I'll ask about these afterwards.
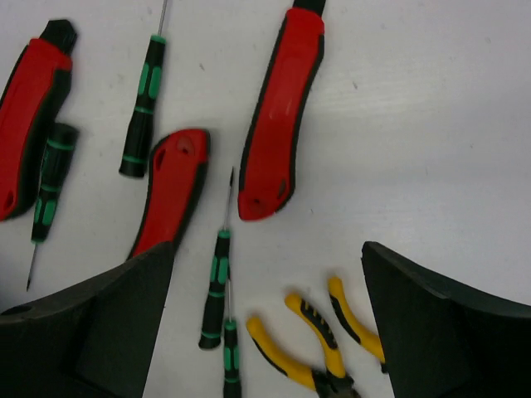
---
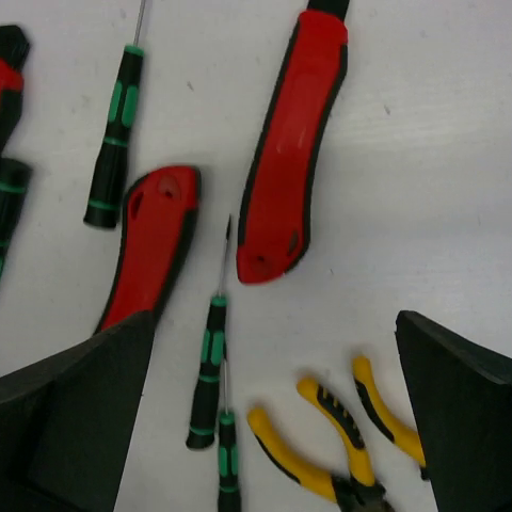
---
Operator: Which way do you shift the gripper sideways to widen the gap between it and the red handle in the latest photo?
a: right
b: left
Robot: a
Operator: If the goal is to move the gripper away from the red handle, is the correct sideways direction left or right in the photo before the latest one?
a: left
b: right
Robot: b
